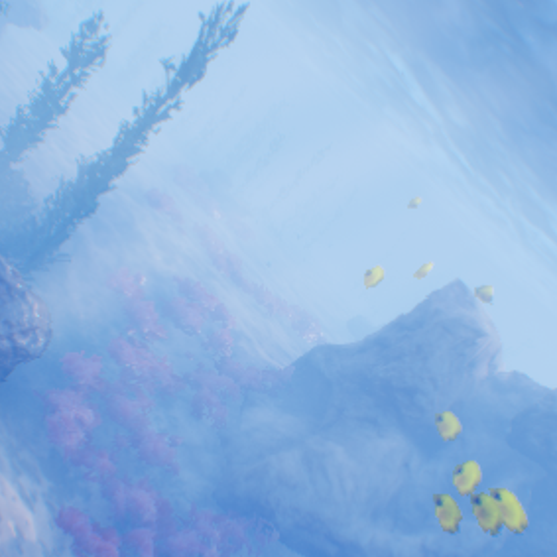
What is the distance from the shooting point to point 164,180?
35545mm

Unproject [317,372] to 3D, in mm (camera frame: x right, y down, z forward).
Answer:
(1334, 3273, 20679)

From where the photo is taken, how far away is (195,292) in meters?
23.5

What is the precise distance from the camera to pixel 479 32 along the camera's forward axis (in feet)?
69.1

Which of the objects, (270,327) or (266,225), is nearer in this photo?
(270,327)

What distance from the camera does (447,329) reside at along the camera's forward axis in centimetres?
1755

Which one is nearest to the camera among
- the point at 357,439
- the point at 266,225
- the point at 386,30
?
the point at 357,439

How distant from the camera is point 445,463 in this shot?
58.9 feet

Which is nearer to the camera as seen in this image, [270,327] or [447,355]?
[447,355]

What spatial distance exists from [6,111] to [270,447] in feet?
51.0

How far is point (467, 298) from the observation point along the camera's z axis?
20.3 meters

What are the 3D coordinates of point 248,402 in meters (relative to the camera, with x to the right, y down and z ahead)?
(-0.91, 4.03, 19.51)

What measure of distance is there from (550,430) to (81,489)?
12.5 metres

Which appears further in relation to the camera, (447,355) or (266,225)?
(266,225)

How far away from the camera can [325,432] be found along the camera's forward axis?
1752 centimetres

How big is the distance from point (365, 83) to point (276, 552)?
38.6 m

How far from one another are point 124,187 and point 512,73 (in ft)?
51.7

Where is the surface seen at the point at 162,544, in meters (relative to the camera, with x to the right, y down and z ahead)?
(-2.75, 6.38, 14.30)

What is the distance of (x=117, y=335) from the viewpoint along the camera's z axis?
19110 mm

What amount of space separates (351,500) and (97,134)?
74.7 feet

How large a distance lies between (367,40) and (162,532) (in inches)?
1149

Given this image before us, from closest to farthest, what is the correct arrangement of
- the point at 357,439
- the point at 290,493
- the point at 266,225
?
the point at 290,493 < the point at 357,439 < the point at 266,225

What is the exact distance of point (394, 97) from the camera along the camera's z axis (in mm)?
42129
